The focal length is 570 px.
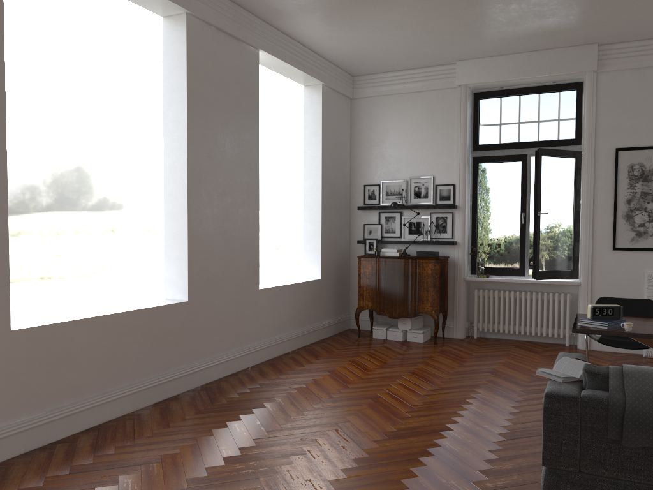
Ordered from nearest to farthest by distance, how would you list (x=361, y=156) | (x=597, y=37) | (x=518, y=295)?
(x=597, y=37)
(x=518, y=295)
(x=361, y=156)

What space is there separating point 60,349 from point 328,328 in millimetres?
4600

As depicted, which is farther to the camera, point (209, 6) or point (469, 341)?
point (469, 341)

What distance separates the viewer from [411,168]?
8543mm

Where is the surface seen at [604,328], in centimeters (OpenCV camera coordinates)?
(237, 60, 481)

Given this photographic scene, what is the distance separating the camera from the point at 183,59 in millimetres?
5444

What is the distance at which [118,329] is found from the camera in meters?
4.75

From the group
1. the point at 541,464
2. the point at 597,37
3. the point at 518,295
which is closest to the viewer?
the point at 541,464

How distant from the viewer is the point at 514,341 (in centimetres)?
810

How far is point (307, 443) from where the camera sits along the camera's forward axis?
4.18 m

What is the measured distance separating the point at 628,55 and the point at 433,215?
126 inches

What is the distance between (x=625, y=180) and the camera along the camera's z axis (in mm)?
7290

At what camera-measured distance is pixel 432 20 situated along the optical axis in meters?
6.49

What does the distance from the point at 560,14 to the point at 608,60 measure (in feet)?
4.66

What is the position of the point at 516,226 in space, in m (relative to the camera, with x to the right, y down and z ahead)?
(2.75, -0.45, 8.18)

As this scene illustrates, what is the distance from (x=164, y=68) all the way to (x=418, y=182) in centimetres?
423

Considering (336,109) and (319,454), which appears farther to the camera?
(336,109)

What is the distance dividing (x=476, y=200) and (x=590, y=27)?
2.67 m

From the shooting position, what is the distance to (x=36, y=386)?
407 centimetres

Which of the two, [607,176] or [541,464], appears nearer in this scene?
[541,464]

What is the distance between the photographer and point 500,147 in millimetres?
8209

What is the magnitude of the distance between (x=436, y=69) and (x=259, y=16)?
3.02m

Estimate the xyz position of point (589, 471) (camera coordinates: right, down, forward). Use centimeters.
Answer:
(149, 121, 321)
